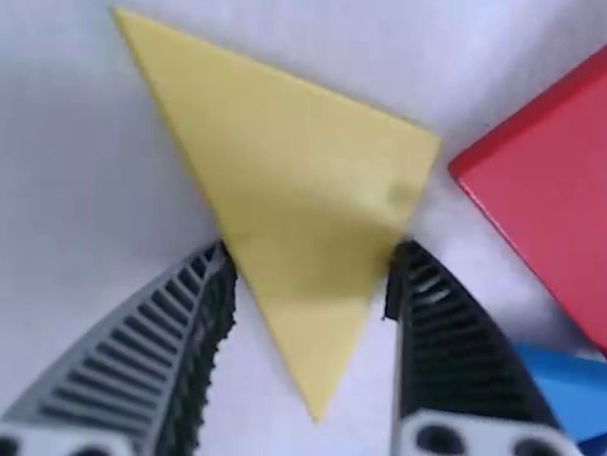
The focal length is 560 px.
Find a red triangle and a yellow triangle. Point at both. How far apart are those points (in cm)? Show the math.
Red triangle: pixel (581, 196), depth ≈ 11.4 cm
Yellow triangle: pixel (283, 196), depth ≈ 11.6 cm
Difference across the image ≈ 6.0 cm
Depth difference = 11.6 − 11.4 = 0.2 cm
Distance = √(difference across the image² + depth difference²) = √(6.0² + 0.2²) = 6.0 cm
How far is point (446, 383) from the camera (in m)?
0.084
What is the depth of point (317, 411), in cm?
12.6
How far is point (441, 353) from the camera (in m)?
0.090
